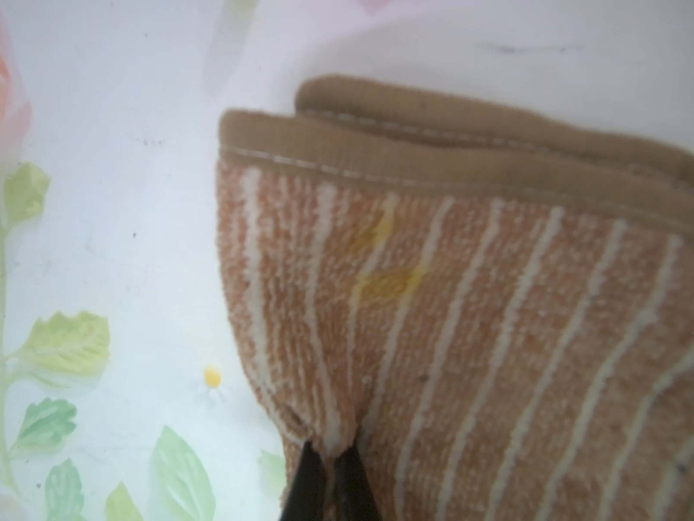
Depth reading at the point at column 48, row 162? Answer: approx. 4.0 inches
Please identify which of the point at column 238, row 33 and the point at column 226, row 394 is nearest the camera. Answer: the point at column 238, row 33
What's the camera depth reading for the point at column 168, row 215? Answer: approx. 4.0 inches
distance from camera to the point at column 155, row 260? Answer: approx. 4.2 inches
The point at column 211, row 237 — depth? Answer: approx. 4.1 inches
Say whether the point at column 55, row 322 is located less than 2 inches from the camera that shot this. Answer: nope
